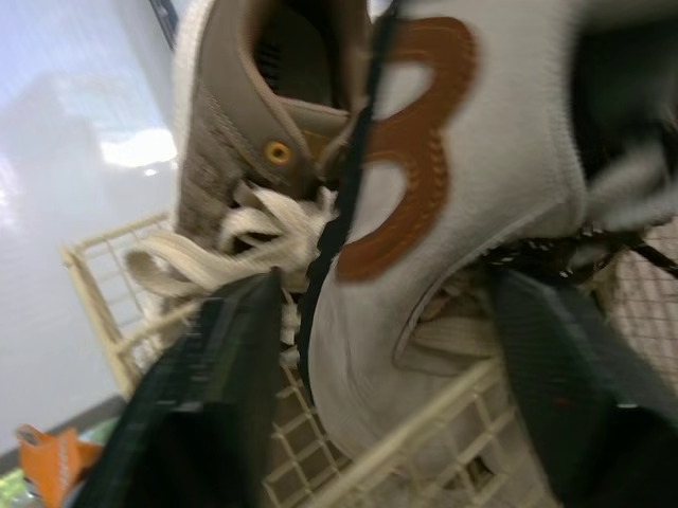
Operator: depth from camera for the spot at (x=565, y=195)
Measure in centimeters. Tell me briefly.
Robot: Approximately 7.5 centimeters.
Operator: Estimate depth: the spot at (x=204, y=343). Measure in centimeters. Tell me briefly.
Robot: It's 7.0 centimeters away.
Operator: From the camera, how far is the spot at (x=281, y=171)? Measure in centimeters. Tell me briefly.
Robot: 16.1 centimeters, roughly.
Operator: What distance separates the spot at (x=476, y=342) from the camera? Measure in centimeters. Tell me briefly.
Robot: 10.5 centimeters or so.
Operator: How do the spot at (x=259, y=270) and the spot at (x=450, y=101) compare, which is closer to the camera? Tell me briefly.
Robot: That's the spot at (x=450, y=101).
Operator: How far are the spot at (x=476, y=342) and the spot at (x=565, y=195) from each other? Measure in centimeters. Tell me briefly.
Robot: I get 4.5 centimeters.
